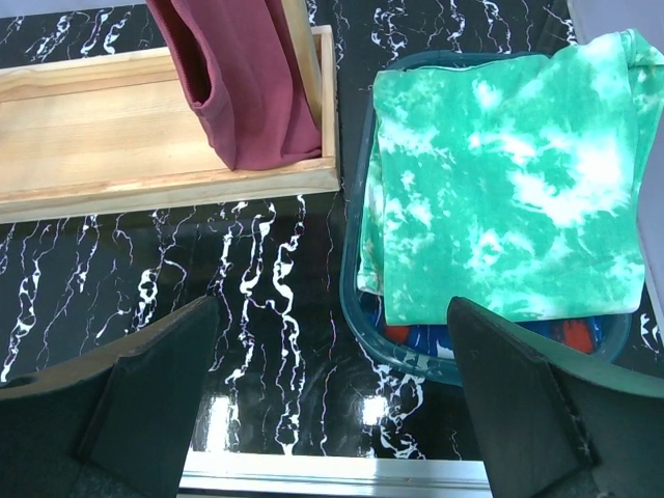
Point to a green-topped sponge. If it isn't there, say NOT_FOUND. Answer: NOT_FOUND
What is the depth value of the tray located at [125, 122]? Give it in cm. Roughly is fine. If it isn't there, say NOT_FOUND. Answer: 60 centimeters
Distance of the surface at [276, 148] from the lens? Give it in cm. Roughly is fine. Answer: 45 centimeters
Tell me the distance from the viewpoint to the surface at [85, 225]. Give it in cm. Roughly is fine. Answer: 54 centimeters
